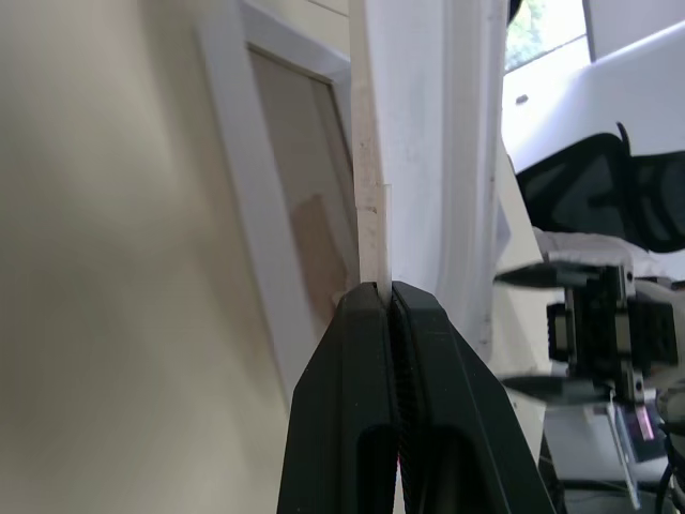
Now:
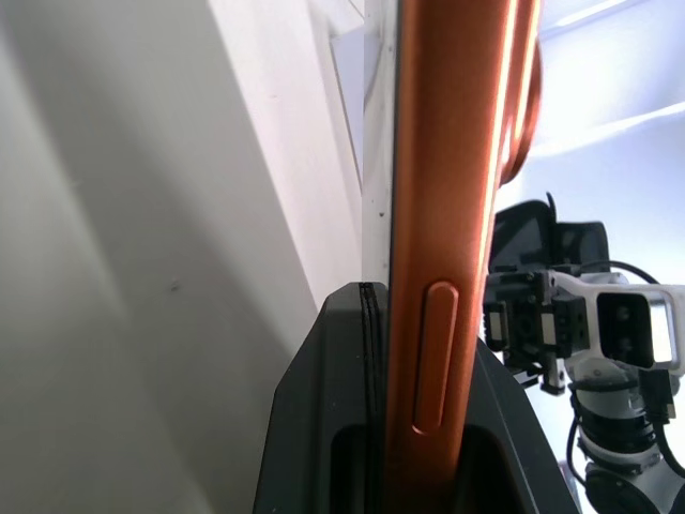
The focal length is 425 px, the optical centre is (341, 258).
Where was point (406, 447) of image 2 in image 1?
moved
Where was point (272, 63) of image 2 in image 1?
out of view
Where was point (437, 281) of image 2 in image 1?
moved
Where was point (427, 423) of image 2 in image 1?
moved
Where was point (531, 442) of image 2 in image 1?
on the gripper
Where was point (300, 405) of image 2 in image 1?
on the gripper
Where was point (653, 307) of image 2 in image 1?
out of view
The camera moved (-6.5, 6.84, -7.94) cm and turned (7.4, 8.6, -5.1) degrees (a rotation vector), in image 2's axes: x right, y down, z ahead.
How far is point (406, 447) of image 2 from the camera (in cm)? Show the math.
Match in image 1: it moved, so can't triangulate
Depth ≈ 5.7 cm
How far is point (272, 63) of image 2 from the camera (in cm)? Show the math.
Match in image 1: out of view, so can't triangulate
Depth ≈ 16.2 cm
